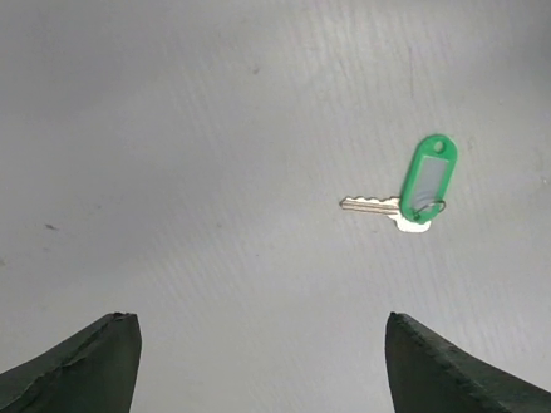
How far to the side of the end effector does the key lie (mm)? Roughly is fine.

Right: 51mm

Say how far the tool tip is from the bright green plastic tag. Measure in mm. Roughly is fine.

182mm

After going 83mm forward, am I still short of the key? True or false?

True

